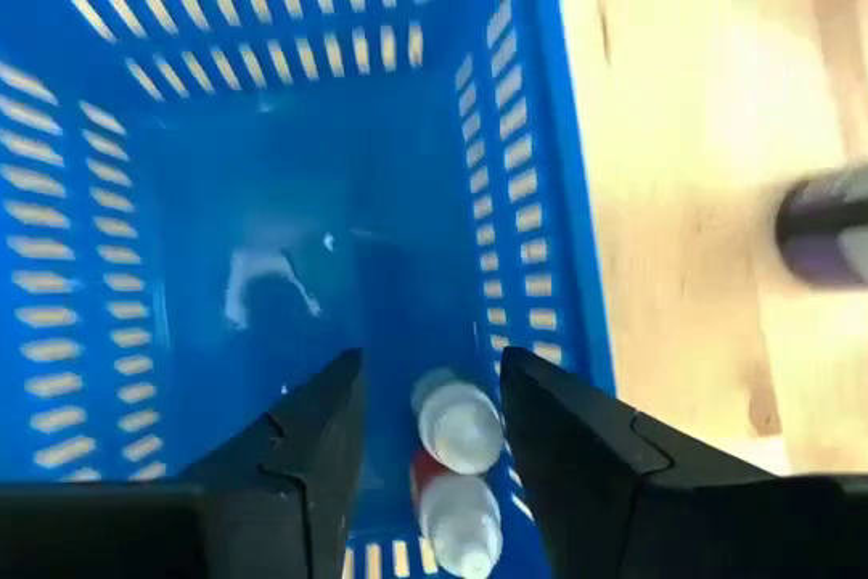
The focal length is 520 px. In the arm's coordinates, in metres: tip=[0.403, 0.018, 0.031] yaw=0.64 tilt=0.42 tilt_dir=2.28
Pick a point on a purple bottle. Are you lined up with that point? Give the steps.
Purple bottle: pixel (844, 209)
Where the gripper would land: (437, 362)
Offset right in the image: about 0.101 m
Offset up in the image: about 0.038 m
Image right, in the arm's axes = (cos(yaw), sin(yaw)) = (cos(0.64), sin(0.64)) = (0.802, 0.597)
Image up, in the arm's axes = (-sin(yaw), cos(yaw)) = (-0.597, 0.802)
Move = offset right * image right + offset up * image up = 0.101 * (0.802, 0.597) + 0.038 * (-0.597, 0.802) = (0.058, 0.091) m
Goal = tip + move = (0.403, 0.018) + (0.058, 0.091) = (0.461, 0.109) m
Distance to move = sqrt(0.058^2 + 0.091^2) = 0.108 m
Lined up (within 0.02 m)? 0.108 >= 0.02, so no
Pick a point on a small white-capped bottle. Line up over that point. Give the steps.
Small white-capped bottle: pixel (455, 410)
Where the gripper would land: (437, 362)
Offset right in the image: about 0.002 m
Offset up in the image: about -0.008 m
Image right, in the arm's axes = (cos(yaw), sin(yaw)) = (cos(0.64), sin(0.64)) = (0.802, 0.597)
Image up, in the arm's axes = (-sin(yaw), cos(yaw)) = (-0.597, 0.802)
Move = offset right * image right + offset up * image up = 0.002 * (0.802, 0.597) + (-0.008) * (-0.597, 0.802) = (0.006, -0.005) m
Goal = tip + move = (0.403, 0.018) + (0.006, -0.005) = (0.409, 0.013) m
Distance to move = sqrt(0.006^2 + (-0.005)^2) = 0.008 m
Lined up before the move (within 0.02 m)? 0.008 < 0.02, so yes
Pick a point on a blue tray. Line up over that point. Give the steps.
Blue tray: pixel (262, 184)
Where the gripper would land: (437, 362)
Offset right in the image: about -0.049 m
Offset up in the image: about 0.049 m
Image right, in the arm's axes = (cos(yaw), sin(yaw)) = (cos(0.64), sin(0.64)) = (0.802, 0.597)
Image up, in the arm's axes = (-sin(yaw), cos(yaw)) = (-0.597, 0.802)
Move = offset right * image right + offset up * image up = -0.049 * (0.802, 0.597) + 0.049 * (-0.597, 0.802) = (-0.069, 0.010) m
Goal = tip + move = (0.403, 0.018) + (-0.069, 0.010) = (0.334, 0.028) m
Distance to move = sqrt((-0.069)^2 + 0.010^2) = 0.070 m
Lined up before the move (within 0.02 m)? 0.070 >= 0.02, so no
